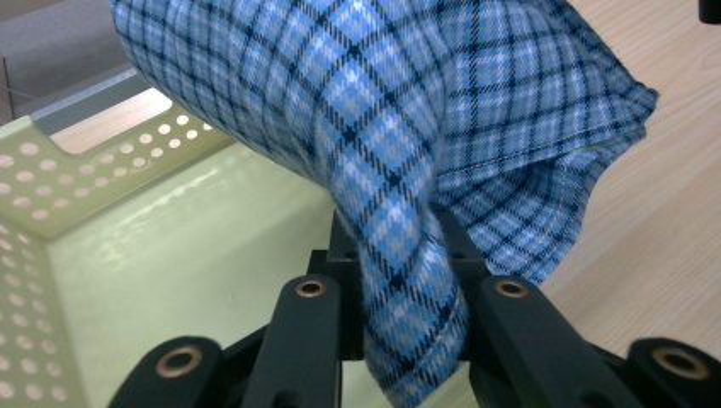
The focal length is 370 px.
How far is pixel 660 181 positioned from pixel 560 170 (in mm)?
239

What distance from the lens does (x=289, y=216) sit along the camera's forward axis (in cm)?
27.3

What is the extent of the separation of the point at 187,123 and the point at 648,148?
36.2 centimetres

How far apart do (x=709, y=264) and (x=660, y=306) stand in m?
0.049

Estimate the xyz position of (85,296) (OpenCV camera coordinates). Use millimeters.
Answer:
(-188, 63, 250)

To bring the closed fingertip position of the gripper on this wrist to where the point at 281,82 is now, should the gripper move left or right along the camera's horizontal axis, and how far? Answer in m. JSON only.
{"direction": "left", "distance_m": 0.025}

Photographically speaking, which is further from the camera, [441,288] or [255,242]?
[255,242]

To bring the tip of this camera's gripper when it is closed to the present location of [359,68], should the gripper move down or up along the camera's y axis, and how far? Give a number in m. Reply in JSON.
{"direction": "up", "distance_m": 0.031}

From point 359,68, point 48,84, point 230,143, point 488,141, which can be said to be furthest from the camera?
point 48,84

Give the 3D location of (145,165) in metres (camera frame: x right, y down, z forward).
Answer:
(-0.168, -0.030, 0.287)

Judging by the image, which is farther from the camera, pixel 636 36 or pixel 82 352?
pixel 636 36

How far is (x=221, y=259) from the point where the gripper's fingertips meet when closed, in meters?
0.183

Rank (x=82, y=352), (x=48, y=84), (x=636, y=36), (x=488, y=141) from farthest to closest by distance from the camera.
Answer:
(x=48, y=84)
(x=636, y=36)
(x=82, y=352)
(x=488, y=141)

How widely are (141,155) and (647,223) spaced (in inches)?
14.59

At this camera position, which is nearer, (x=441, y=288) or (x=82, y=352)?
(x=441, y=288)

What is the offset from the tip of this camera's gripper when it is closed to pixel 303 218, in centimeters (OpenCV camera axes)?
(-5.1, 0.3, 15.8)

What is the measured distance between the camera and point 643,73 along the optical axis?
334 mm

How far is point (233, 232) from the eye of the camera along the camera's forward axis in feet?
0.885

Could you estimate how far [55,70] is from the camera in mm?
1549

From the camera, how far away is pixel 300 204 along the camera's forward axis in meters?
0.278

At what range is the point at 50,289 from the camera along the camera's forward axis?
0.246 m

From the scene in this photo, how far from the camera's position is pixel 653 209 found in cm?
25.9

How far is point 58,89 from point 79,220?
1630 mm

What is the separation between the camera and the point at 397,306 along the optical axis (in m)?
0.069

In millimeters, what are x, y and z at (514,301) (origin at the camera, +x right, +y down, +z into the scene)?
(28, 18, 67)

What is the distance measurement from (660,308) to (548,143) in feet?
0.658

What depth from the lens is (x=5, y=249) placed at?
0.767ft
